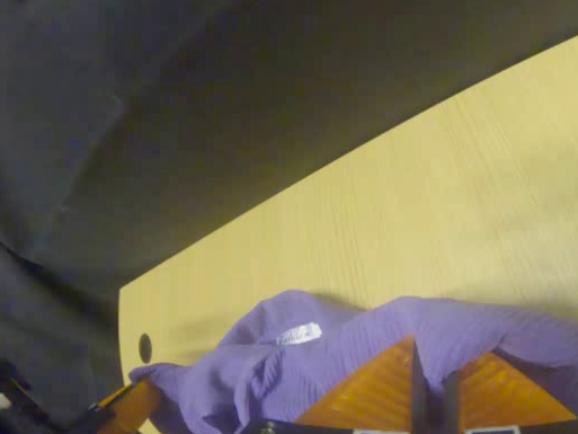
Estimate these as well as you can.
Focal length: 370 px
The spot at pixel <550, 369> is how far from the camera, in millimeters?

Looks like 104mm.

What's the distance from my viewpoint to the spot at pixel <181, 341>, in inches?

I'd say 18.0in.

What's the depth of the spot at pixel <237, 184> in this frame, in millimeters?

Approximately 416mm.

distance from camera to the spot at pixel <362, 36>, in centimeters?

Roughly 24.5cm from the viewpoint.

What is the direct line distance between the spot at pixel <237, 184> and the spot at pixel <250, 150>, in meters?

Roughly 0.063m.

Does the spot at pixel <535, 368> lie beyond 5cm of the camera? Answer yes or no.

Yes

